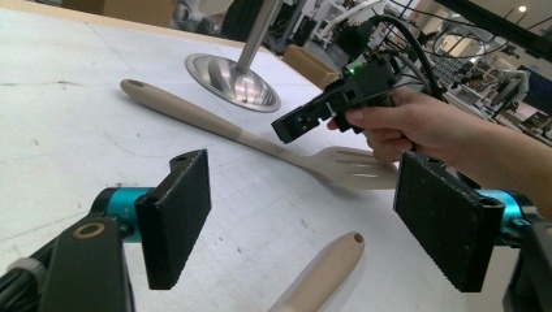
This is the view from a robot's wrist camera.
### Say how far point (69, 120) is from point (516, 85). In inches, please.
173.7 in

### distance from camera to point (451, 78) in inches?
118.3 in

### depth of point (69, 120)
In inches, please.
8.0 in

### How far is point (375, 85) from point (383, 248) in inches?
6.2 in

